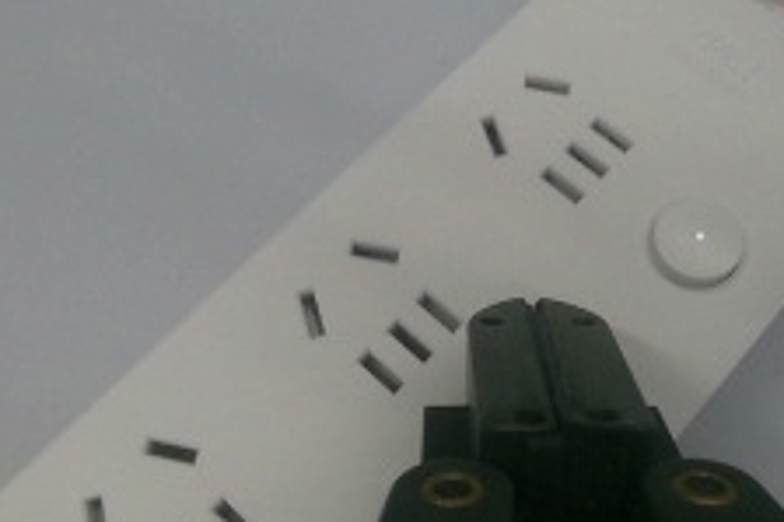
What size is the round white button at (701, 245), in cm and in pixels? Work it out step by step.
Physical span ≈ 1.4 cm
Edge pixels: (652, 245), (743, 245)
Span in pixels = 743 - 652 = 91 px
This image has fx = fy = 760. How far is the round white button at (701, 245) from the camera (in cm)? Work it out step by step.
Distance from the camera = focal length * physical span / span in pixels = 760 * 1.4 / 91 = 11.7 cm
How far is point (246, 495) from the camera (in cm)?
10.7
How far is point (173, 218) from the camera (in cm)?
15.6
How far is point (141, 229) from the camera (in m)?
0.15
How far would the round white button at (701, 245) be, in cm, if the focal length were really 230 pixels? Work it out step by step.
Distance from the camera = focal length * physical span / span in pixels = 230 * 1.4 / 91 = 3.5 cm
